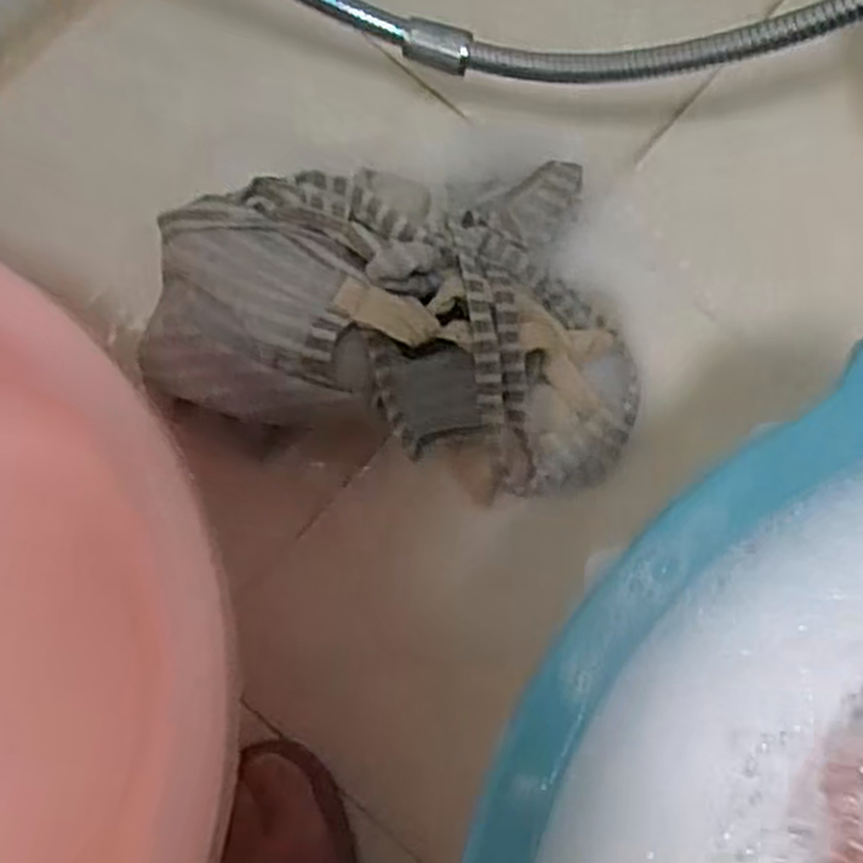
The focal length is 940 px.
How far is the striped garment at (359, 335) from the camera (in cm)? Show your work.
Endpoints: (139, 358), (634, 361)
Actual size ~ 23.7 cm
Size in the image = sqrt((634 - 139)**2 + (361 - 358)**2) = 495 px
Depth = focal length * actual size / size in the image = 940 * 23.7 / 495 = 45.0 cm
